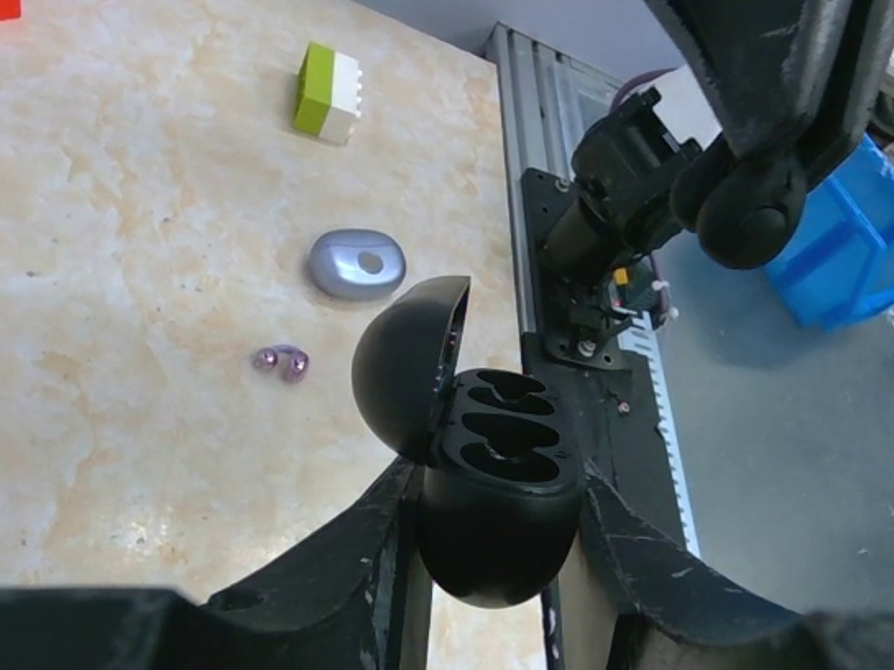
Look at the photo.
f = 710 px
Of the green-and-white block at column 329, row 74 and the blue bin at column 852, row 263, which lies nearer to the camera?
The green-and-white block.
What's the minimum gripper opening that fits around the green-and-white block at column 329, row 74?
About 4.6 cm.
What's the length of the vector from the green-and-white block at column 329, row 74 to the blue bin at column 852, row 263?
About 48.5 cm.
